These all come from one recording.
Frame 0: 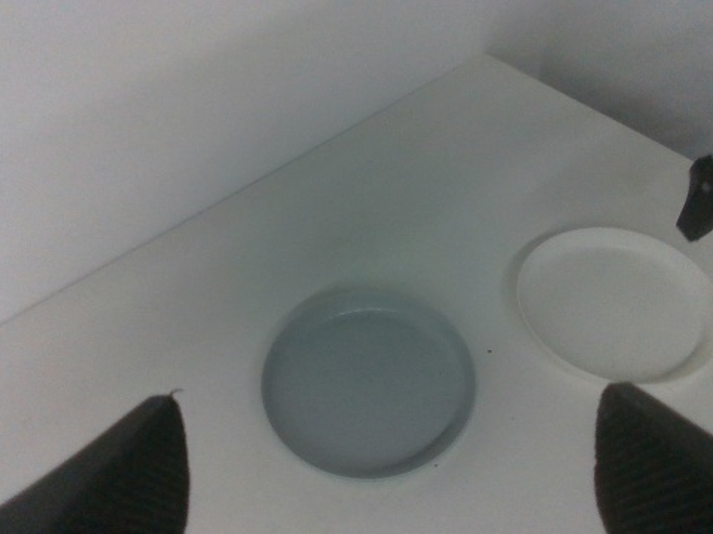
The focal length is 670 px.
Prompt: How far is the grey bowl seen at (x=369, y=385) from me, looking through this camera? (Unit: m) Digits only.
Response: 0.592

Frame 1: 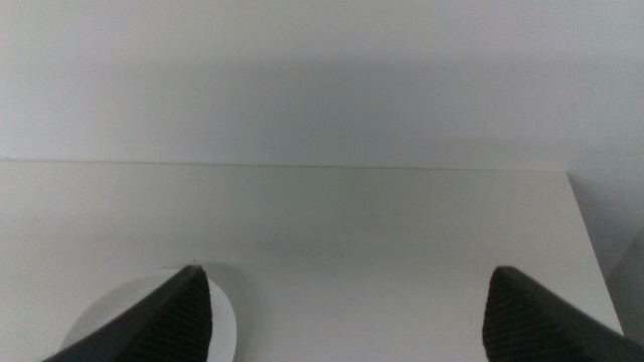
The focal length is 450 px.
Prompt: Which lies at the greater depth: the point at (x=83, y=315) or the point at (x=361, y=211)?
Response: point at (x=361, y=211)

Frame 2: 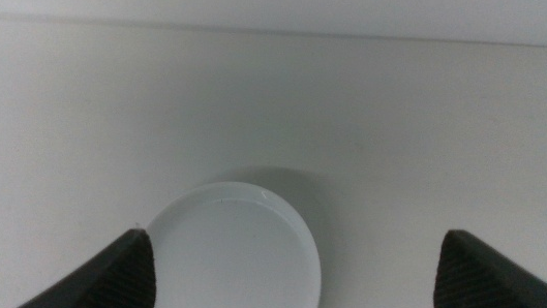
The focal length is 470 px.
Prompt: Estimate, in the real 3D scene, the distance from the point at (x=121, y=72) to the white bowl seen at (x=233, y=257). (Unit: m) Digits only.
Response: 0.280

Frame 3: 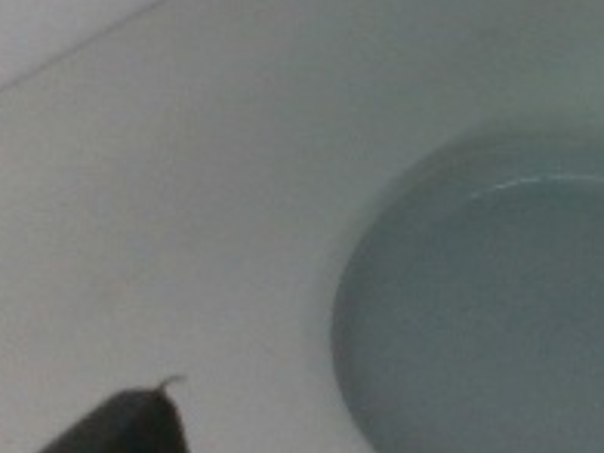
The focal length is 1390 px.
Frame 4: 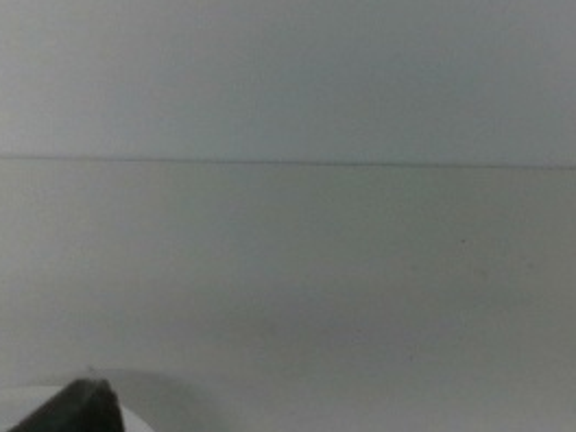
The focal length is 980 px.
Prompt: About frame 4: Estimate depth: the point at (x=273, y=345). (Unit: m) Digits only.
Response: 0.580

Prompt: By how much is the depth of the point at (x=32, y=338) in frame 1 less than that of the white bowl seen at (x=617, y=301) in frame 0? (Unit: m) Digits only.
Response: 0.124

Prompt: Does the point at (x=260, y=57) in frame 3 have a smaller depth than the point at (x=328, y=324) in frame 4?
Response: no

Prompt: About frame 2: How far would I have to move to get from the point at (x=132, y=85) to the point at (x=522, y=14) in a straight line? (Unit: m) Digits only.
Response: 0.428

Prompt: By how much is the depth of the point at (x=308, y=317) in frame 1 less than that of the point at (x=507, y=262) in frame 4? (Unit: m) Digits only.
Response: 0.099

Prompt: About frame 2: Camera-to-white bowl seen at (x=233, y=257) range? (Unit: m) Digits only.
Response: 0.440

